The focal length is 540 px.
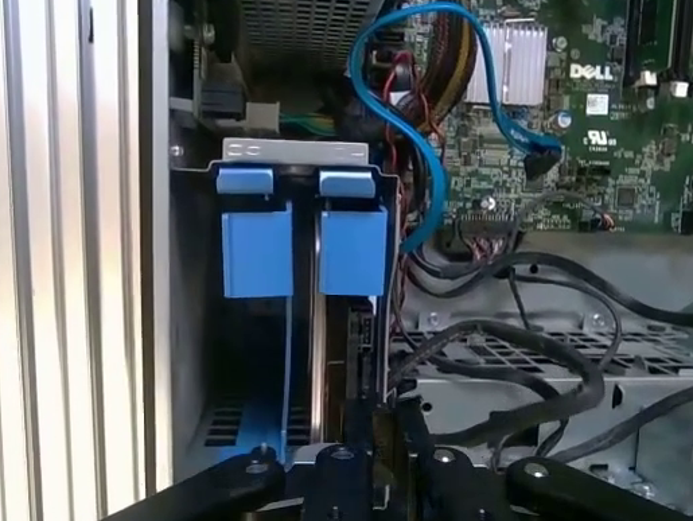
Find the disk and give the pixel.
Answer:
[351, 252]

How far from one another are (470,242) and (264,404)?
0.146 metres

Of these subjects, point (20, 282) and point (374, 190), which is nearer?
point (374, 190)

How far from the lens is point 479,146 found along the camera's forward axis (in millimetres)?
304

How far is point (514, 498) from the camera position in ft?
0.312

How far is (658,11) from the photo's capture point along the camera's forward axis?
28.7 centimetres

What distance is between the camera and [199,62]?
0.169 metres

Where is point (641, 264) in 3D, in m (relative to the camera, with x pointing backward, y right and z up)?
(-0.339, 0.187, -0.003)

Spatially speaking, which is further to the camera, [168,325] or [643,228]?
[643,228]

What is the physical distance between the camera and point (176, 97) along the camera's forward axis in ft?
0.490

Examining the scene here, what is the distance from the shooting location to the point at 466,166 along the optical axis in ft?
0.998

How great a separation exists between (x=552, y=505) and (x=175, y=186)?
4.72 inches

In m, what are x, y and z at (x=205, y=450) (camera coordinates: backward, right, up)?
(-0.208, -0.055, -0.075)

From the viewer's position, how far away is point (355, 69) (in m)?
0.195

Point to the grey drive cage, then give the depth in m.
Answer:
(295, 152), 0.160 m

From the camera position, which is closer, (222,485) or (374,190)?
(222,485)

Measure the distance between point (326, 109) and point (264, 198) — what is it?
13.3 cm

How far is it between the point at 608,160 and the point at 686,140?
51 millimetres

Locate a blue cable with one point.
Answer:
[490,80]

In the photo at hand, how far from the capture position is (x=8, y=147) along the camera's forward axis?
293 mm
